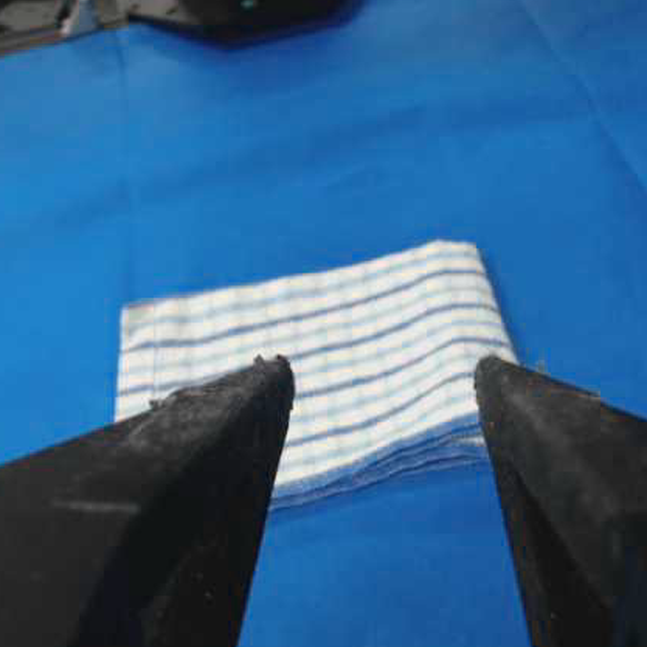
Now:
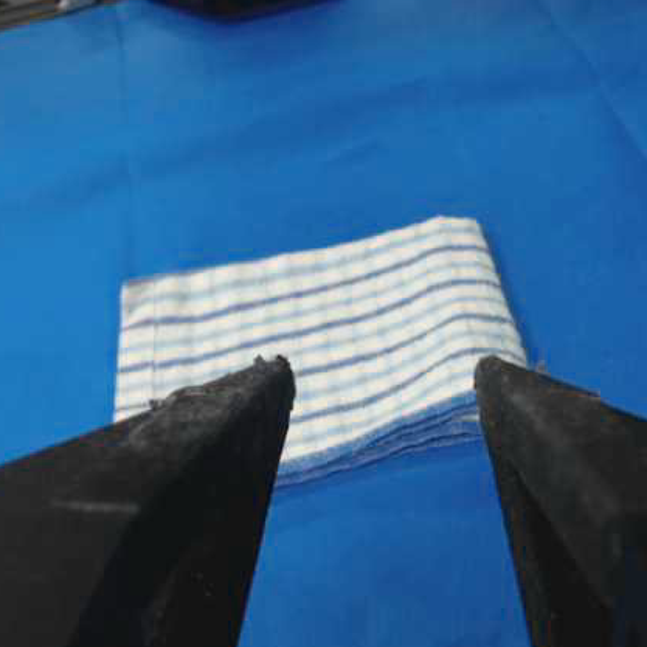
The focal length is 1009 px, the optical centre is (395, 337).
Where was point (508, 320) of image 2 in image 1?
[505, 343]
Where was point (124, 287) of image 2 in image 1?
[124, 311]
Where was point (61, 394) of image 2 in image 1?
[61, 416]
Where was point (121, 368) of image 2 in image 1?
[121, 390]
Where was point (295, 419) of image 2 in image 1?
[293, 442]
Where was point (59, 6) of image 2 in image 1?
[61, 32]
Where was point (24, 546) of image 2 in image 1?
on the gripper
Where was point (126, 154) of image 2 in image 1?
[127, 178]
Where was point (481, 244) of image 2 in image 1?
[479, 268]
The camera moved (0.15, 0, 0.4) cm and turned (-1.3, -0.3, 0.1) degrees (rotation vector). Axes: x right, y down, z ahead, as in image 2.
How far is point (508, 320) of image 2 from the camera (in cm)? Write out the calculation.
Same point in image 1: (505, 343)
Lens distortion: small
With the camera's turn undone = (505, 343) rotated by (1.3, 0.3, -0.1) degrees = (510, 320)
Parallax in x = 510 - 508 = 2 px, too small to triangulate
Depth by eye ≈ 45.1 cm
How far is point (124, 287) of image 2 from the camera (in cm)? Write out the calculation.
Same point in image 1: (124, 311)
Lens distortion: small
With the camera's turn undone = (124, 311) rotated by (1.3, 0.3, -0.1) degrees = (129, 289)
Parallax in x = 129 - 124 = 5 px, too small to triangulate
Depth by eye ≈ 51.8 cm
